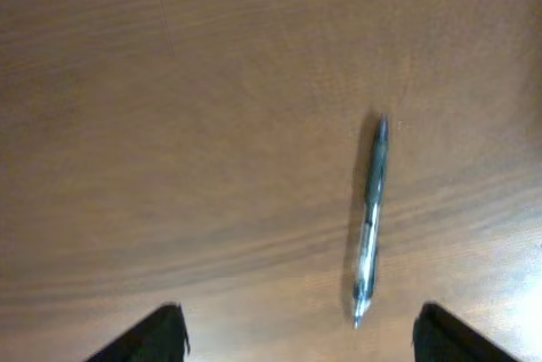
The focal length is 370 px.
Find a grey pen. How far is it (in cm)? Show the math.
Pixel: (365, 276)
Edge pixels: (359, 326), (385, 115)
Span in pixels = √((385 − 359)² + (326 − 115)²) = 213 px
Actual span ≈ 14.9 cm
Distance from the camera = focal length × actual span ÷ span in pixels = 370 × 14.9 ÷ 213 = 25.9 cm
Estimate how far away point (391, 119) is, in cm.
24.6
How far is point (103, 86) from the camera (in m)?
0.245
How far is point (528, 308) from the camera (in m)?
0.264
